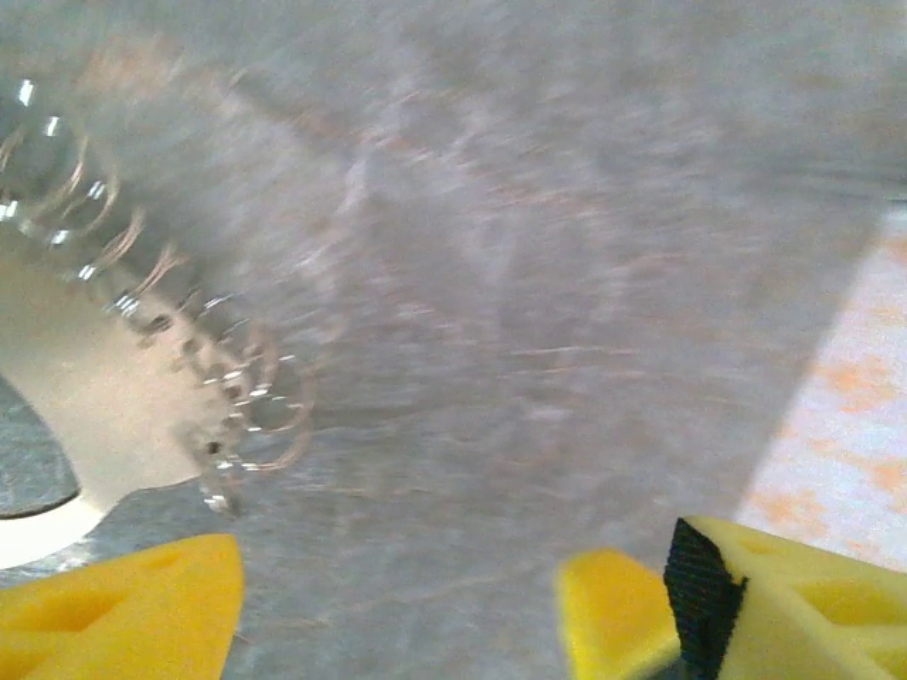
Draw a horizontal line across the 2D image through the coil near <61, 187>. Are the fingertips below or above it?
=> below
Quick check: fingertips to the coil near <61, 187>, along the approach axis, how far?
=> around 5.1cm
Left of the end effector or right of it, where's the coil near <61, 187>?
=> left
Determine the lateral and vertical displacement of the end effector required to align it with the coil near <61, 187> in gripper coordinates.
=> left: 8.5cm, then up: 5.0cm
